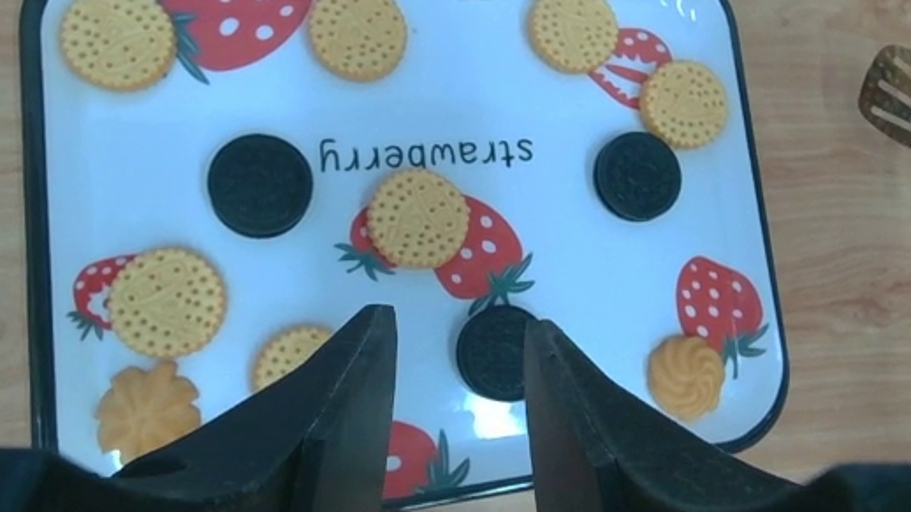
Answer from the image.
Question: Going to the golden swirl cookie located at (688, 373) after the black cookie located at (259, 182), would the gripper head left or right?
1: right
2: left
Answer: 1

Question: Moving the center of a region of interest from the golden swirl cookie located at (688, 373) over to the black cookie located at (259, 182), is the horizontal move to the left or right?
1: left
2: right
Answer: 1

